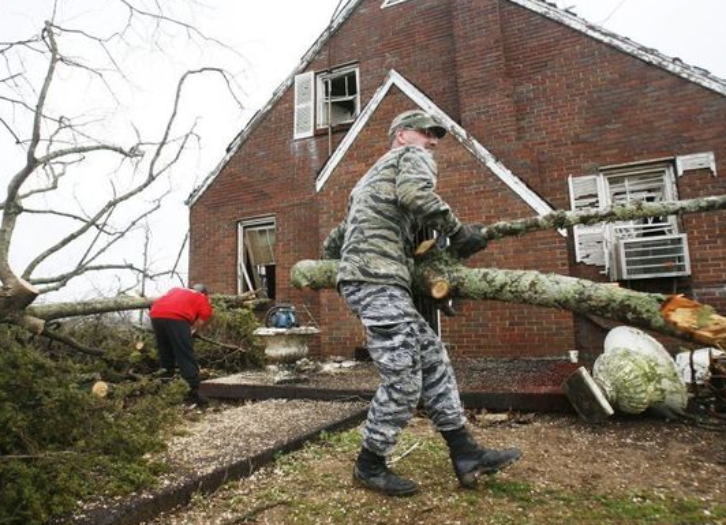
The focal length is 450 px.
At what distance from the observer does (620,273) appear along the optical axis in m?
6.72

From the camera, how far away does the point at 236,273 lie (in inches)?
421

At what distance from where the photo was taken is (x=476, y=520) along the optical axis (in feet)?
6.63

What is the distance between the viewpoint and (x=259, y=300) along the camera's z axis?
27.7 ft

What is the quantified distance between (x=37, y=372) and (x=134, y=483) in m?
0.97

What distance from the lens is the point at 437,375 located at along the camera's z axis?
2.52 meters

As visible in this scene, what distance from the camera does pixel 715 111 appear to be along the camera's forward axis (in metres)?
6.64

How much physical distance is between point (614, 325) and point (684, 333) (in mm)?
3966

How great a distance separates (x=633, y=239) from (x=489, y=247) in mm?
2368

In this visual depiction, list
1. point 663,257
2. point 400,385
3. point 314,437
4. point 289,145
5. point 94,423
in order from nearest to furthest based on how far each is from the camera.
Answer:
point 400,385, point 94,423, point 314,437, point 663,257, point 289,145

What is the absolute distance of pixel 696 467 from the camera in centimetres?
240

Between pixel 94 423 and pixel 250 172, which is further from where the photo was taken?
pixel 250 172

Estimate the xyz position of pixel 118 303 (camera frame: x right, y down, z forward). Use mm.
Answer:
(-2968, 500, 5755)

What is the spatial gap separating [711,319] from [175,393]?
4023 mm

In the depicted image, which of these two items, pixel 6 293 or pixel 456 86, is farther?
pixel 456 86

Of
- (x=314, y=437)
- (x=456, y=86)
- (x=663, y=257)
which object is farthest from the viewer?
(x=456, y=86)

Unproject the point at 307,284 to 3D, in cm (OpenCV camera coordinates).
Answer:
(-46, 19, 386)

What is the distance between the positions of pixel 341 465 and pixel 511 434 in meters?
1.36

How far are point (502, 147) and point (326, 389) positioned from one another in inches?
206

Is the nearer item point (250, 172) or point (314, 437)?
point (314, 437)

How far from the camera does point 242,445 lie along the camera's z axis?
329 centimetres

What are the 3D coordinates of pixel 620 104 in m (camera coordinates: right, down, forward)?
(4.42, -2.72, 7.33)

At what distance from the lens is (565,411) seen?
375 cm
